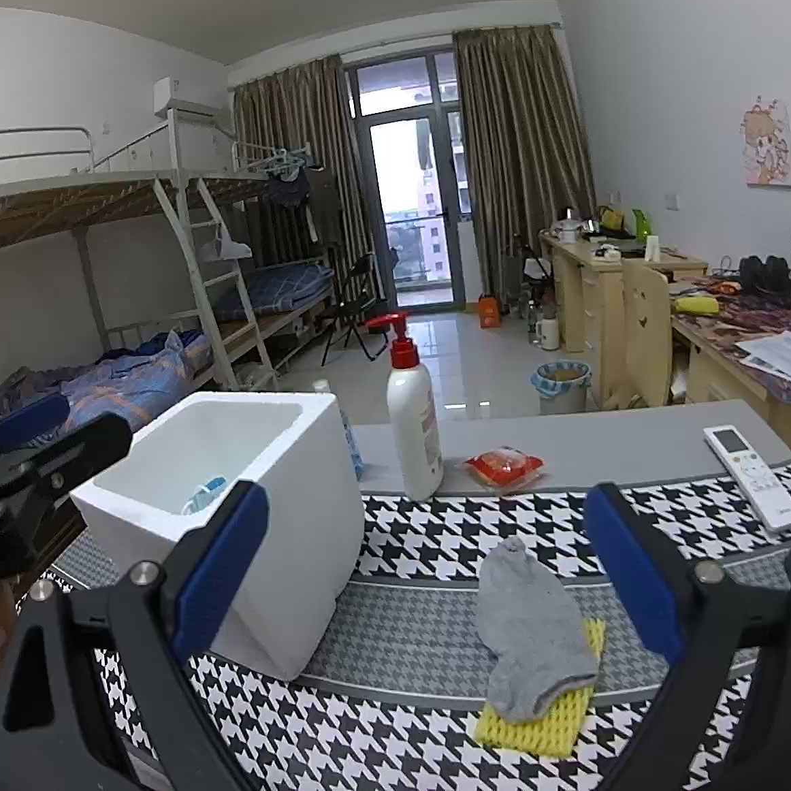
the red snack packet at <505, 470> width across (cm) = 7.3
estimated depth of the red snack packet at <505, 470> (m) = 0.428
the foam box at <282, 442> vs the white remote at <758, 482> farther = white remote
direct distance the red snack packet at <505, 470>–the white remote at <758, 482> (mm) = 284
